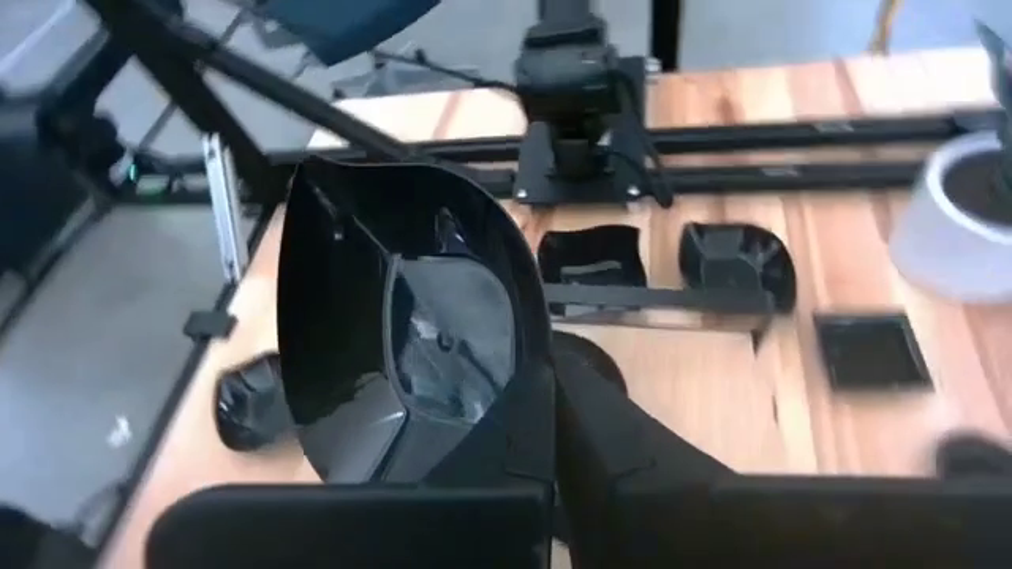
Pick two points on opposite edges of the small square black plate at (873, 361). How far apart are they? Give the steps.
Actual size ≈ 5.6 cm
Edge pixels: (873, 315), (873, 389)
Size in pixels = 389 - 315 = 74 px
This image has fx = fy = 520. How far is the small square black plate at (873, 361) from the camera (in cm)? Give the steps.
Distance from the camera = focal length · actual size / size in pixels = 520 · 5.6 / 74 = 39.4 cm
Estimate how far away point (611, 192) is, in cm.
48.0
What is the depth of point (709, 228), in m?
0.435
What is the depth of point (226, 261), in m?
0.555
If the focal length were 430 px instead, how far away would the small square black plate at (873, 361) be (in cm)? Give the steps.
Distance from the camera = focal length · actual size / size in pixels = 430 · 5.6 / 74 = 32.5 cm
